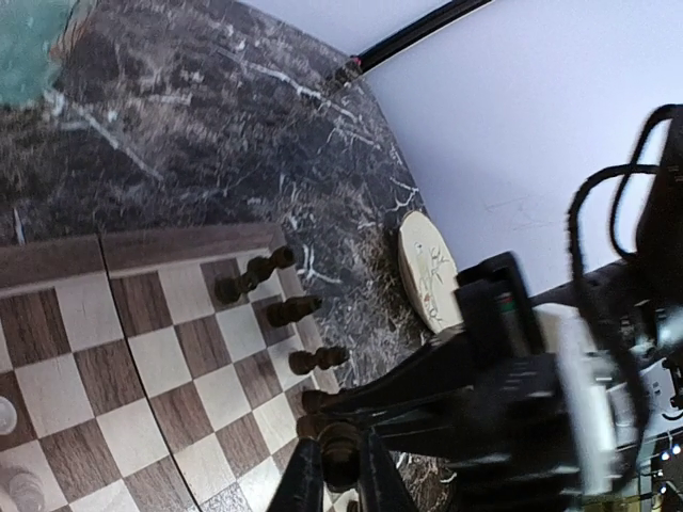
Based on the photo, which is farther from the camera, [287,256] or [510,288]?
[287,256]

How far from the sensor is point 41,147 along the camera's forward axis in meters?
0.16

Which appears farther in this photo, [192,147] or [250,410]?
[192,147]

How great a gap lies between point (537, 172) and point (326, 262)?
50.3 cm

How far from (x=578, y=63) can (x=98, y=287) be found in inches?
31.14

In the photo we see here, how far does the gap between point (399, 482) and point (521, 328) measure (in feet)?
0.27

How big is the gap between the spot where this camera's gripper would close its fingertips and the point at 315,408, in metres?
0.14

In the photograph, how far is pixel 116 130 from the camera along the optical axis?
8.32 inches

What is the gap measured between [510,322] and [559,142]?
62.8 cm

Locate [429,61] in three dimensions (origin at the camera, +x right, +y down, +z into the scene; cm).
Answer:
(20.7, -41.8, 68.6)

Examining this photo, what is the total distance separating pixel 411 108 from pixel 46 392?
77.5cm

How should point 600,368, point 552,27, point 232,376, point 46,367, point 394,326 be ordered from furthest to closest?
point 552,27
point 394,326
point 232,376
point 46,367
point 600,368

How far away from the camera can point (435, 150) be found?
0.72m

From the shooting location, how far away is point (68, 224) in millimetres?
169

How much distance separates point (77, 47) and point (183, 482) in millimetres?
296

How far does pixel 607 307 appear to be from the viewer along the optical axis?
0.12 metres

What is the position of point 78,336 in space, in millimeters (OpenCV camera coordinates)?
(-115, 36, 136)

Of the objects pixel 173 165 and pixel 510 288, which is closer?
pixel 510 288

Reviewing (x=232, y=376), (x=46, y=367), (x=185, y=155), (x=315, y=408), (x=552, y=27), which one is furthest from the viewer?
(x=552, y=27)

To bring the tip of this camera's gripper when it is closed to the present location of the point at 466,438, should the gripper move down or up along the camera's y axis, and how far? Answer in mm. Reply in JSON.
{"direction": "up", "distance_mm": 20}

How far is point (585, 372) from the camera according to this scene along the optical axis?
65mm

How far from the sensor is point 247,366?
8.20 inches

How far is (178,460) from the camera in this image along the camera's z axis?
152 millimetres

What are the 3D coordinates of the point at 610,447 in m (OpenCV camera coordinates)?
(0.064, 0.044, 0.059)

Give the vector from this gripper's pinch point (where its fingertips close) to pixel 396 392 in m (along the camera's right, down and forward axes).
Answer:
(0.024, 0.001, 0.049)

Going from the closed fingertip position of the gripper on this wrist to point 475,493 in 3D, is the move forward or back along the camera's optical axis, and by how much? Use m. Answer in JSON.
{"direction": "back", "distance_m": 0.036}

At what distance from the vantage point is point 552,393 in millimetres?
62
